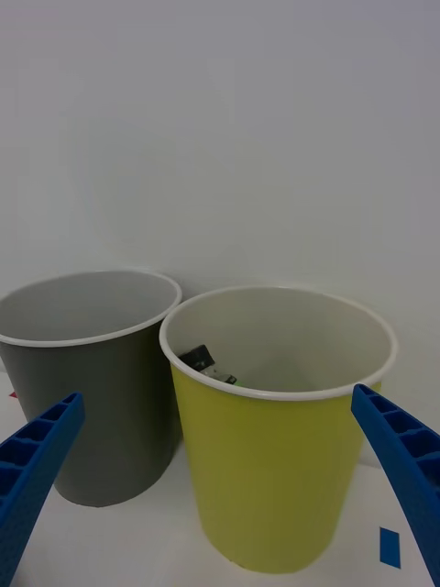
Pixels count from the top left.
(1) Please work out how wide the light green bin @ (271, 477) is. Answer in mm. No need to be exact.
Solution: Roughly 170 millimeters
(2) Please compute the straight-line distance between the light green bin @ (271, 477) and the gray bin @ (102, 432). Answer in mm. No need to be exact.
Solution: Roughly 178 millimeters
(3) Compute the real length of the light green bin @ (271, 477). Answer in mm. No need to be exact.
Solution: Roughly 282 millimeters
